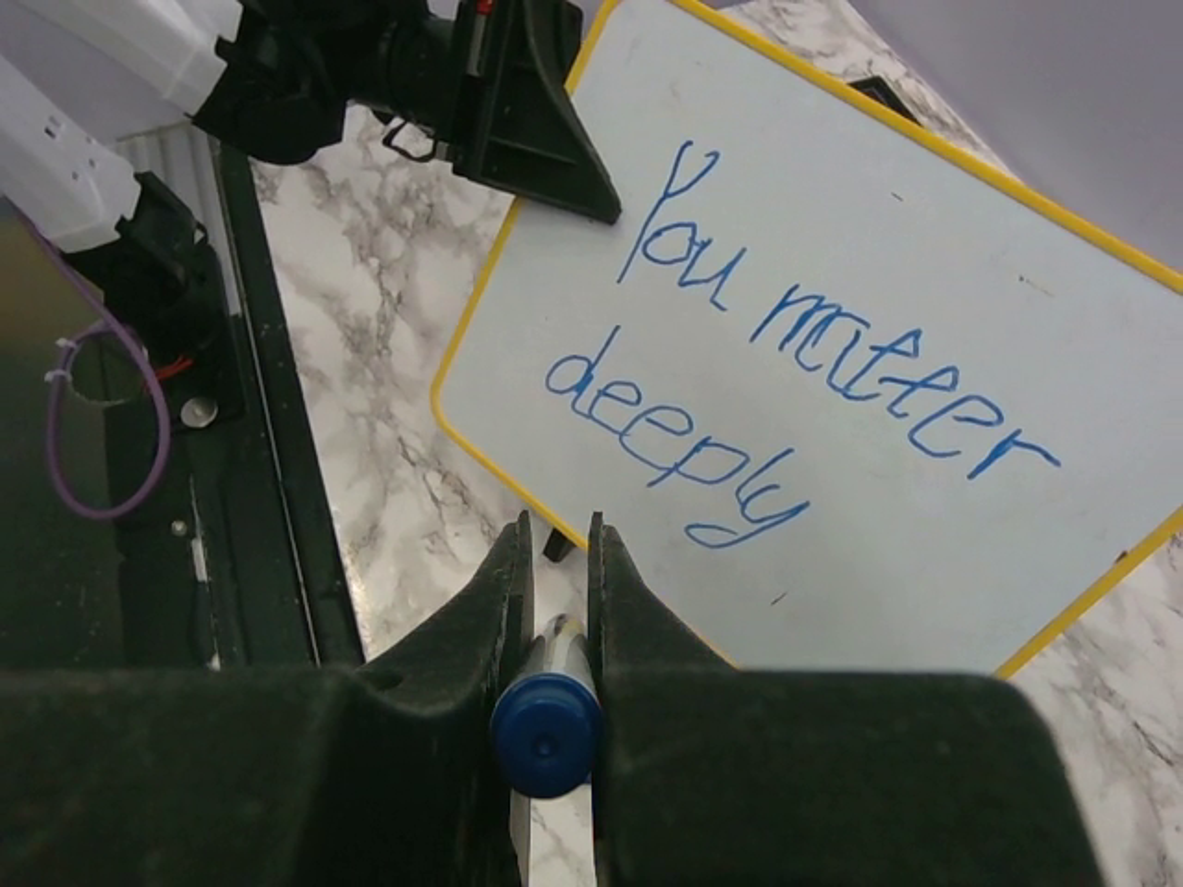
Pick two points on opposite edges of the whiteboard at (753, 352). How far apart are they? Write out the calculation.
Actual size ≈ 34.7 cm
Endpoints: (510, 216), (1132, 566)
Size in pixels = √((1132 − 510)² + (566 − 216)²) = 714 px
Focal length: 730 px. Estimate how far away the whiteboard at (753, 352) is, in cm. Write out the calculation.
Distance = focal length × actual size / size in pixels = 730 × 34.7 / 714 = 35.5 cm
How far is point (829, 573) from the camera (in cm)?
37.3
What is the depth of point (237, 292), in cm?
66.4
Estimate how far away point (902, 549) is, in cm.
35.3
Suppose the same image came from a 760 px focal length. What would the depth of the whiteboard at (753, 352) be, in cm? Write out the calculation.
Distance = focal length × actual size / size in pixels = 760 × 34.7 / 714 = 36.9 cm
